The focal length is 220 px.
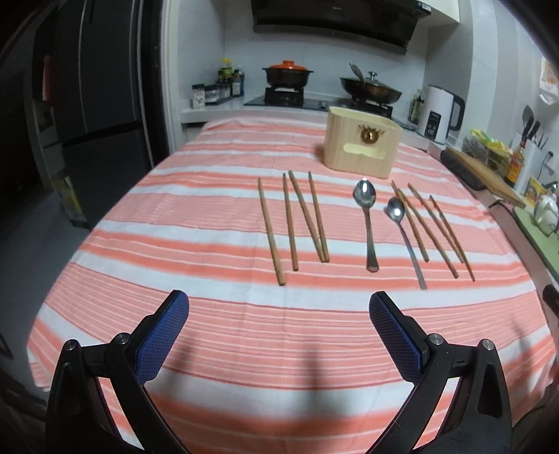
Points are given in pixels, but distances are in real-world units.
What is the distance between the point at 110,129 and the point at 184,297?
1117mm

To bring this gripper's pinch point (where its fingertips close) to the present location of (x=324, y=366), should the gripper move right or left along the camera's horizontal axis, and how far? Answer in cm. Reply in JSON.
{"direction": "right", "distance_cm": 4.2}

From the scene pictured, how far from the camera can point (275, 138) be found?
60.0 centimetres

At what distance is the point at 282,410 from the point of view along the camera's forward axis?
0.128m

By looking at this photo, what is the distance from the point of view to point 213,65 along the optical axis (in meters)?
0.892

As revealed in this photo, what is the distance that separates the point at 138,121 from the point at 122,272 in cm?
82.2

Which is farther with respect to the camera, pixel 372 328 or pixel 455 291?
pixel 455 291

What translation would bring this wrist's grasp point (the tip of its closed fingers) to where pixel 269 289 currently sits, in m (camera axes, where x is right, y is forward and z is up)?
(-0.008, 0.094, -0.027)

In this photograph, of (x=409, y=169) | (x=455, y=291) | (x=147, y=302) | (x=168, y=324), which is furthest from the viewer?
(x=409, y=169)

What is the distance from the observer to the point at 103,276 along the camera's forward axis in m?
0.209

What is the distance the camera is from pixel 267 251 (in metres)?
0.266

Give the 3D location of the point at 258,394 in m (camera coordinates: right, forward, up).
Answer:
(-0.016, 0.139, -0.133)

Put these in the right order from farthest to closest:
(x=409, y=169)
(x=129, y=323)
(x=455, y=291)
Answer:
(x=409, y=169) > (x=455, y=291) > (x=129, y=323)

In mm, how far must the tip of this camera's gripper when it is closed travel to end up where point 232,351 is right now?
91

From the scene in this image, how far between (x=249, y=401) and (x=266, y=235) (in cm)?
20.1

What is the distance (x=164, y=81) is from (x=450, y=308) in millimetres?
1010

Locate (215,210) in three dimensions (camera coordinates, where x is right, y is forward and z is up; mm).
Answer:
(-95, 323, 31)

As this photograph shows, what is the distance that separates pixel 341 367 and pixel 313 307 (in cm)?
6.9

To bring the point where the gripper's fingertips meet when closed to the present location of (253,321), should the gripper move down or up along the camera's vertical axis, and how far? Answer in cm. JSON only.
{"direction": "down", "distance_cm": 5.2}

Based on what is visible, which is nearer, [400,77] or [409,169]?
[409,169]

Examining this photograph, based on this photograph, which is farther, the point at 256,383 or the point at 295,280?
the point at 295,280

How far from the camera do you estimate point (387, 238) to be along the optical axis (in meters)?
0.294

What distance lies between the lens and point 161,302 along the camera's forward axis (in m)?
0.199

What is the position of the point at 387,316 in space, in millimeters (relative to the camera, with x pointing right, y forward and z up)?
(51, 85, -40)

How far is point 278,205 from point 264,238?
80mm

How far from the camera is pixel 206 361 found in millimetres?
158

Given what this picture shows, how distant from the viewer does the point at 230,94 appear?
3.318 ft
